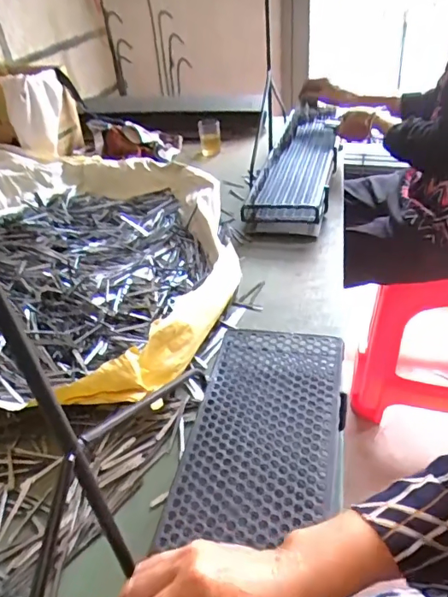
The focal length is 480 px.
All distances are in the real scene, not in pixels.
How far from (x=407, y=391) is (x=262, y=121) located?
85.9cm

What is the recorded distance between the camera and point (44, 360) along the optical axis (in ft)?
2.04

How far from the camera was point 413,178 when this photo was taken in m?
1.04

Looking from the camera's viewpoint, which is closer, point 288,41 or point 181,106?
point 181,106

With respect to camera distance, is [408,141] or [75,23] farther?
[75,23]

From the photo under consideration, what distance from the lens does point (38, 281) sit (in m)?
0.78

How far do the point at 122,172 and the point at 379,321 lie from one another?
736 mm

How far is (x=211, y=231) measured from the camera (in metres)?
0.89

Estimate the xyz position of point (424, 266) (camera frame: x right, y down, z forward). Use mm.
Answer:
(424, -68, 1006)

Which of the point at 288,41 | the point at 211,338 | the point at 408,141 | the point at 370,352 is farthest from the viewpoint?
the point at 288,41

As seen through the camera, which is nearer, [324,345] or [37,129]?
[324,345]

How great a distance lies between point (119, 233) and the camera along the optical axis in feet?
3.23

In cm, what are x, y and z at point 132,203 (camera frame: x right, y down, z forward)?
(-21.7, -22.5, 113.6)

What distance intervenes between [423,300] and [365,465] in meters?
0.45

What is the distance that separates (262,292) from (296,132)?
75.7cm

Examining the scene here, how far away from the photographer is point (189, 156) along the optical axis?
1452mm

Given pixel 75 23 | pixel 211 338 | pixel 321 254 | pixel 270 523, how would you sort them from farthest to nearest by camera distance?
pixel 75 23, pixel 321 254, pixel 211 338, pixel 270 523

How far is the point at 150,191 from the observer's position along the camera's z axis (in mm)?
1206

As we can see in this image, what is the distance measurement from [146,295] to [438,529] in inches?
21.27

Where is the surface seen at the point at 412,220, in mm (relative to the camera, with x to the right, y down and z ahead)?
(392, -163, 990)

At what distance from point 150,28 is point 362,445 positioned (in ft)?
5.96

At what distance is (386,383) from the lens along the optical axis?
1.24m

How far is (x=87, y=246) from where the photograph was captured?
0.93 metres
